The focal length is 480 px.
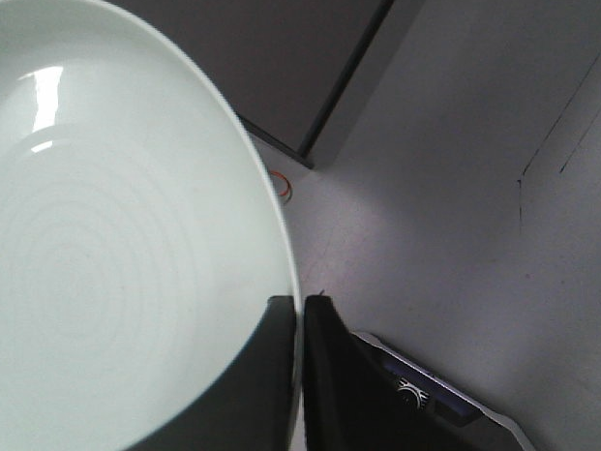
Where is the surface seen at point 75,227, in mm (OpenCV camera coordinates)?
(-78, 1, 166)

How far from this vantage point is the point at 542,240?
2.997 ft

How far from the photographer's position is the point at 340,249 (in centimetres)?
126.9

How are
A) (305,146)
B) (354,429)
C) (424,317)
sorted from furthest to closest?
(305,146) → (424,317) → (354,429)

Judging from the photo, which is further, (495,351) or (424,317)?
(424,317)

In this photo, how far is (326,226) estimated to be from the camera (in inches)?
51.13

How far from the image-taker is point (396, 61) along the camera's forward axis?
1.294 metres

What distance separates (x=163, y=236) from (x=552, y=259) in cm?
91.2

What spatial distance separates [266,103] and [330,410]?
1.044 metres

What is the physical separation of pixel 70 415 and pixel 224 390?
0.117 meters

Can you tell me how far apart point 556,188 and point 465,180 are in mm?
174

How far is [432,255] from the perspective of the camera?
113.9cm

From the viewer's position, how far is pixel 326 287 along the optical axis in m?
1.257

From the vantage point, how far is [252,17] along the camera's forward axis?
0.896 meters

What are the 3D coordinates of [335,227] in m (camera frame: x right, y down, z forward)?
(0.093, 0.005, 1.285)

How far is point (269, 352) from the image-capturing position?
0.088 metres

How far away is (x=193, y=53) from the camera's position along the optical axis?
2.722ft

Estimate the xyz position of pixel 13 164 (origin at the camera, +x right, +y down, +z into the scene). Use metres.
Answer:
(-0.103, -0.022, 0.173)

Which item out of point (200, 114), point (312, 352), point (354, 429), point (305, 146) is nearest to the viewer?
point (354, 429)

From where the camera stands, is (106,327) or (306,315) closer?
(306,315)

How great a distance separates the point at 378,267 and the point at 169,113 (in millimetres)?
1087

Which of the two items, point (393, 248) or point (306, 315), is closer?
point (306, 315)

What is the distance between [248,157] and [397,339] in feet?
3.531
